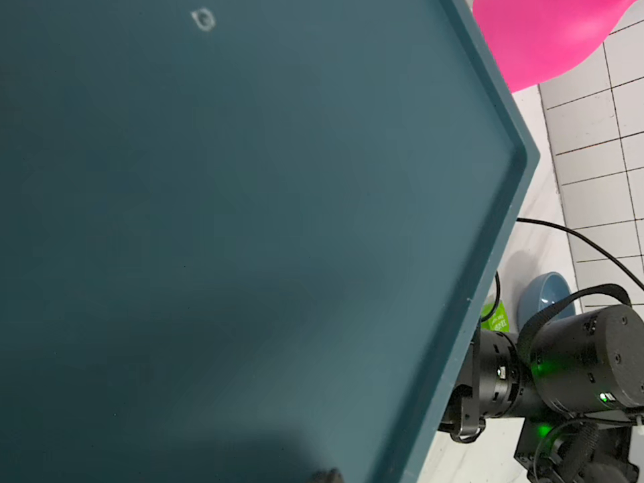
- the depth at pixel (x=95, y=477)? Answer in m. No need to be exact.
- About 0.09 meters
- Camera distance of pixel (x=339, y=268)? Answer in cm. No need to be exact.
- About 12 centimeters
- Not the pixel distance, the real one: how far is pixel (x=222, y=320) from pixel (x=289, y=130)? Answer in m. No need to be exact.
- About 0.04 meters
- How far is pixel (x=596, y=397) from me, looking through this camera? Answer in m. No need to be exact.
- About 0.22 meters
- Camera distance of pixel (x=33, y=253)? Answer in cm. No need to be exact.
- About 9 centimeters
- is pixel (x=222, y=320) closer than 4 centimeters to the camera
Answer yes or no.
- No
